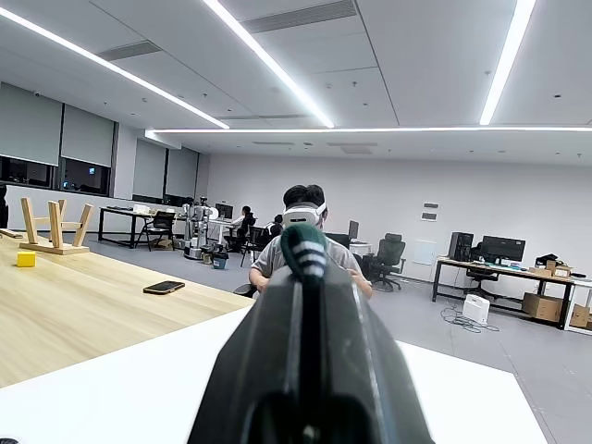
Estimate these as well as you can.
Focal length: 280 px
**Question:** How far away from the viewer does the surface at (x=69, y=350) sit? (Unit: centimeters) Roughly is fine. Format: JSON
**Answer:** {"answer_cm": 47}

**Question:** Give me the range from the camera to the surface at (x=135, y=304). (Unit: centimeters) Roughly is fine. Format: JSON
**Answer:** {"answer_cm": 70}

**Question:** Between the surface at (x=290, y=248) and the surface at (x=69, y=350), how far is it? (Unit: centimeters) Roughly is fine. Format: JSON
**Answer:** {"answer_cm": 58}

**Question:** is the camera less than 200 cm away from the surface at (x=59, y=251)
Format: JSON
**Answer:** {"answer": true}

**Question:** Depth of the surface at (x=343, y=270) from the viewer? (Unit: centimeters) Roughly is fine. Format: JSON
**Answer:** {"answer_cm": 8}

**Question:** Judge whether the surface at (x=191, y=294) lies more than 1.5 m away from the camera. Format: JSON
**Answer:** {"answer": false}

